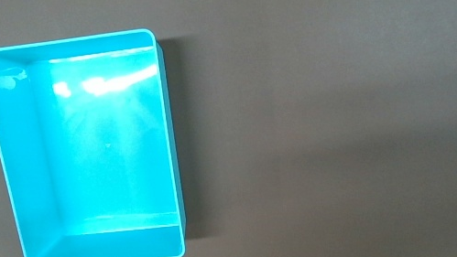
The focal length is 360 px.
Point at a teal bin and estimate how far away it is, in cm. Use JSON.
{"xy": [80, 108], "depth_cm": 57.6}
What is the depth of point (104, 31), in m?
0.55
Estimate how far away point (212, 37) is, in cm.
54.6
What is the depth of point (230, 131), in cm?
57.5
